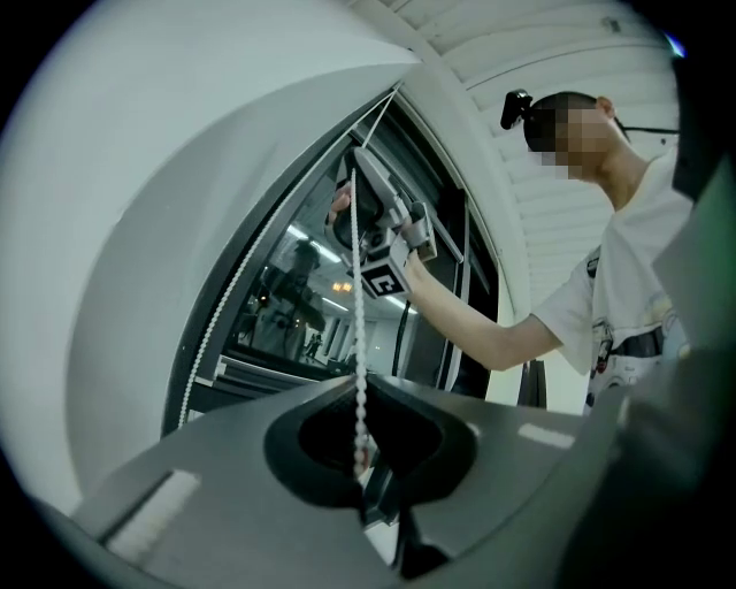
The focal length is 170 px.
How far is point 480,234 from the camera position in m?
1.33

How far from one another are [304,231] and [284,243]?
48 millimetres

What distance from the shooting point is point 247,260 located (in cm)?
24.4

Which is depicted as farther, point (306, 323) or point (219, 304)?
point (306, 323)

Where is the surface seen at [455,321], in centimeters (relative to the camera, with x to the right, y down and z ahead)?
(14.0, 4.5, 25.7)

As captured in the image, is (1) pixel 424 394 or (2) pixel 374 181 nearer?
(1) pixel 424 394

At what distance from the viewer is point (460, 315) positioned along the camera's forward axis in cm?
25.7

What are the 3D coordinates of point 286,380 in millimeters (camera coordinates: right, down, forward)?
(-147, 158, 279)

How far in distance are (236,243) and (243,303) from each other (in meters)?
0.10

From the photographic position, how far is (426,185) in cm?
105.8

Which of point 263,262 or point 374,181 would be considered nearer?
point 374,181

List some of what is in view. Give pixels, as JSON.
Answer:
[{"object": "bead chain", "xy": [360, 333]}]

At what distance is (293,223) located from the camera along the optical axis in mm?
309

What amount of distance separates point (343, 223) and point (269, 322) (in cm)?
21.4

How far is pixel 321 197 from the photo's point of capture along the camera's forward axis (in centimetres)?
34.9

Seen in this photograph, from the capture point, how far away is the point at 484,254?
1506 mm

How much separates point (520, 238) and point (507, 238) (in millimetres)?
237

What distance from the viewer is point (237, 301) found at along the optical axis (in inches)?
9.11
